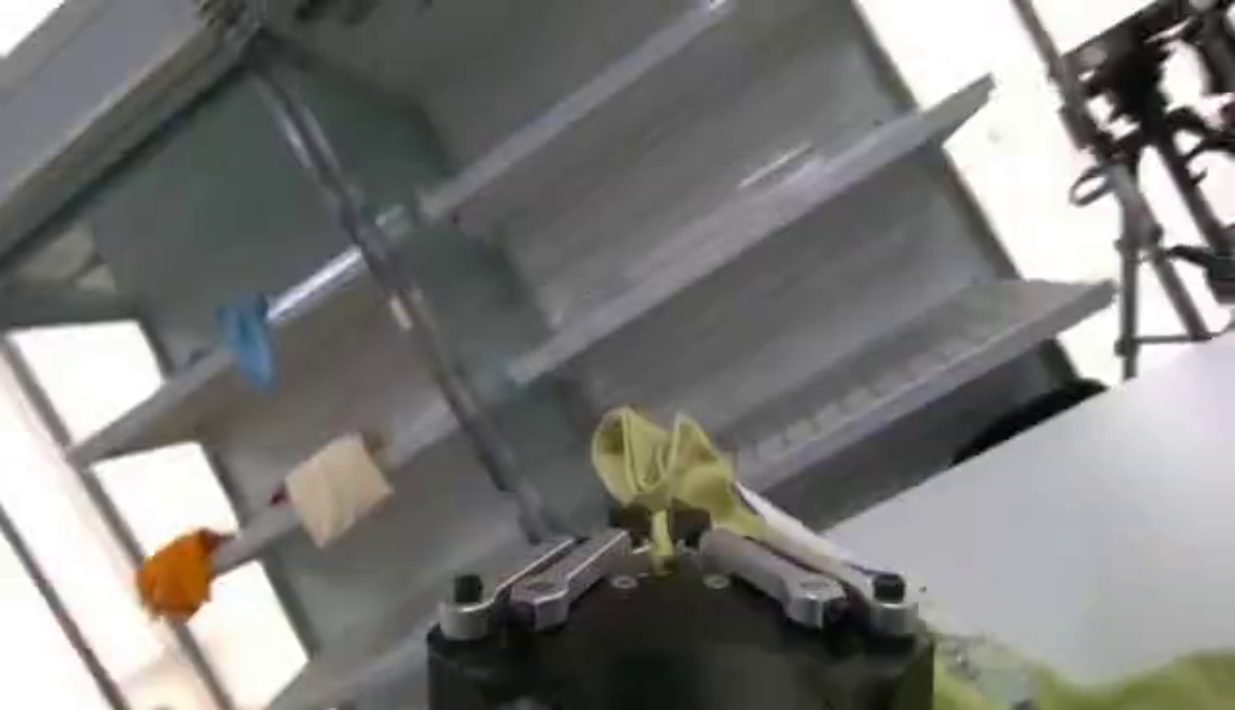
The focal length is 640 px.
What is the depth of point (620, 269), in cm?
143.0
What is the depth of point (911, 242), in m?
1.285
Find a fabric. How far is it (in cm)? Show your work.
Pixel: (336, 485)
Endpoints: (315, 455), (358, 520)
Size in the image = sqrt((358 - 315)**2 + (520 - 455)**2) = 78 px
Actual size ~ 14.8 cm
Depth = focal length * actual size / size in the image = 640 * 14.8 / 78 = 121.4 cm
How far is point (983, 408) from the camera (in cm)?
126.6
